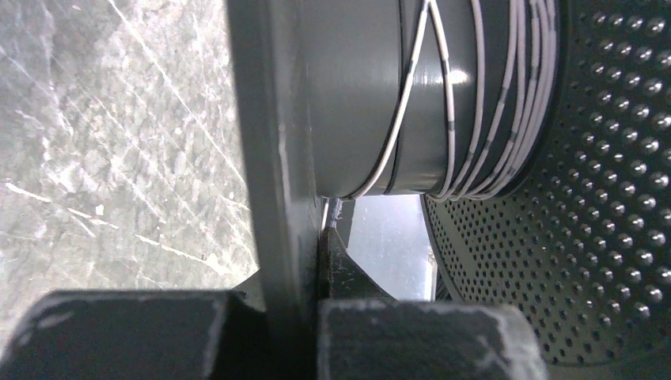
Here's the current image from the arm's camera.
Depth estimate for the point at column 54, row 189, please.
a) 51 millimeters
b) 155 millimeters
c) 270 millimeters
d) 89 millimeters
c
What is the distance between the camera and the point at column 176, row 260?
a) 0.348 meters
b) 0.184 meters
a
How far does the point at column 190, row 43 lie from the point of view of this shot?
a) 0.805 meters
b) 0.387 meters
b
